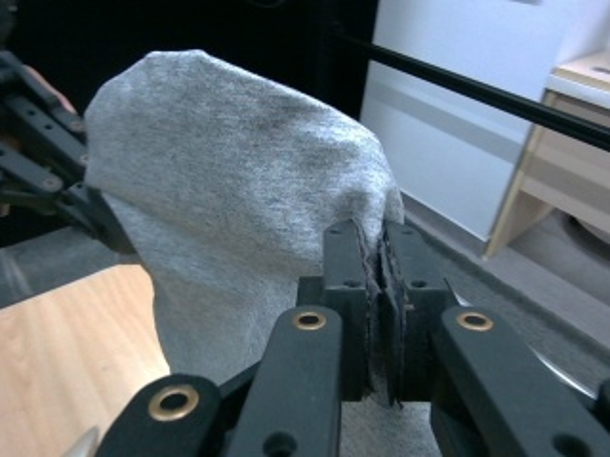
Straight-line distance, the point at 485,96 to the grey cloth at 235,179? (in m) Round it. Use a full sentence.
distance from the point at 485,96 to the grey cloth at 235,179 is roughly 1.08 meters
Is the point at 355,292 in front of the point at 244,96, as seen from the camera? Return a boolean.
true
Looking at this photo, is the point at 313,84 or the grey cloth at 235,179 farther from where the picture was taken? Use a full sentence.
For the point at 313,84 versus the grey cloth at 235,179, the deeper object is the point at 313,84.
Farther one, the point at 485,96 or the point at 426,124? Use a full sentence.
Of the point at 485,96 and the point at 426,124, the camera is farther from the point at 426,124.
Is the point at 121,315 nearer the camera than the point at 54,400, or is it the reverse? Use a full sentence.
In the comparison between the point at 121,315 and the point at 54,400, the closer to the camera is the point at 54,400.
